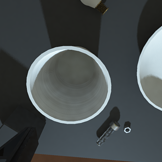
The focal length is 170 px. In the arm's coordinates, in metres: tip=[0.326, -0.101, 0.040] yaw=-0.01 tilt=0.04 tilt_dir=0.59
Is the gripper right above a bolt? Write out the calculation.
Bolt: at (108, 132)
Where the gripper would land: (106, 84)
Error right in the picture ≈ 0.007 m
Error up in the picture ≈ -0.103 m
Picture right, in the arm's axes = (cos(yaw), sin(yaw)) = (cos(-0.01), sin(-0.01)) = (1.000, -0.010)
Picture up, in the arm's axes = (-sin(yaw), cos(yaw)) = (0.010, 1.000)
Move = error right × picture right + error up × picture up = 0.007 × (1.000, -0.010) + (-0.103) × (0.010, 1.000) = (0.006, -0.103) m
Goal = tip + move = (0.326, -0.101) + (0.006, -0.103) = (0.332, -0.204) m
Length of the move = √(0.006² + (-0.103)²) = 0.103 m
Lined up (within 0.02 m)? 0.103 ≥ 0.02, so no
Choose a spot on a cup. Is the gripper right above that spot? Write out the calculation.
Cup: at (68, 84)
Where the gripper would land: (106, 84)
Error right in the picture ≈ -0.047 m
Error up in the picture ≈ -0.022 m
Picture right, in the arm's axes = (cos(yaw), sin(yaw)) = (cos(-0.01), sin(-0.01)) = (1.000, -0.010)
Picture up, in the arm's axes = (-sin(yaw), cos(yaw)) = (0.010, 1.000)
Move = error right × picture right + error up × picture up = -0.047 × (1.000, -0.010) + (-0.022) × (0.010, 1.000) = (-0.047, -0.022) m
Goal = tip + move = (0.326, -0.101) + (-0.047, -0.022) = (0.279, -0.123) m
Length of the move = √((-0.047)² + (-0.022)²) = 0.052 m
Lined up (within 0.02 m)? 0.052 ≥ 0.02, so no
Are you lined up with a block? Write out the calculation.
Block: at (15, 127)
Where the gripper would land: (106, 84)
Error right in the picture ≈ -0.112 m
Error up in the picture ≈ -0.064 m
Picture right, in the arm's axes = (cos(yaw), sin(yaw)) = (cos(-0.01), sin(-0.01)) = (1.000, -0.010)
Picture up, in the arm's axes = (-sin(yaw), cos(yaw)) = (0.010, 1.000)
Move = error right × picture right + error up × picture up = -0.112 × (1.000, -0.010) + (-0.064) × (0.010, 1.000) = (-0.113, -0.063) m
Goal = tip + move = (0.326, -0.101) + (-0.113, -0.063) = (0.213, -0.164) m
Length of the move = √((-0.113)² + (-0.063)²) = 0.129 m
Lined up (within 0.02 m)? 0.129 ≥ 0.02, so no
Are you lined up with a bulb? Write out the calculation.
Bulb: at (96, 4)
Where the gripper would land: (106, 84)
Error right in the picture ≈ -0.008 m
Error up in the picture ≈ 0.075 m
Picture right, in the arm's axes = (cos(yaw), sin(yaw)) = (cos(-0.01), sin(-0.01)) = (1.000, -0.010)
Picture up, in the arm's axes = (-sin(yaw), cos(yaw)) = (0.010, 1.000)
Move = error right × picture right + error up × picture up = -0.008 × (1.000, -0.010) + 0.075 × (0.010, 1.000) = (-0.007, 0.075) m
Goal = tip + move = (0.326, -0.101) + (-0.007, 0.075) = (0.319, -0.026) m
Length of the move = √((-0.007)² + 0.075²) = 0.075 m
Lined up (within 0.02 m)? 0.075 ≥ 0.02, so no
